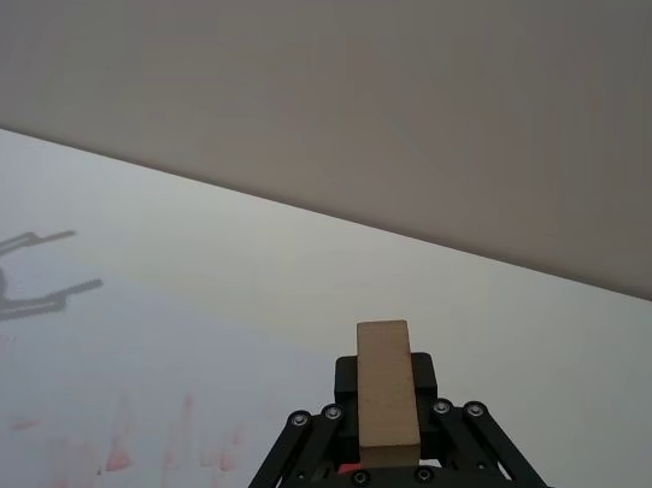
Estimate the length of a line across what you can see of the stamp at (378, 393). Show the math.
Actual size ~ 1.8 cm
Edges: (357, 395), (415, 392)
Size in the image = sqrt((415 - 357)**2 + (395 - 392)**2) = 58 px
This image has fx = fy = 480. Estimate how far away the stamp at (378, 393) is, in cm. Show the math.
Distance = focal length * actual size / size in the image = 480 * 1.8 / 58 = 14.9 cm
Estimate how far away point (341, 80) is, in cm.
41.9
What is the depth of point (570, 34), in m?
0.34
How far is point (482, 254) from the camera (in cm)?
46.0
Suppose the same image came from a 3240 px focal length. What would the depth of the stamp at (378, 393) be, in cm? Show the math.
Distance = focal length * actual size / size in the image = 3240 * 1.8 / 58 = 100.6 cm
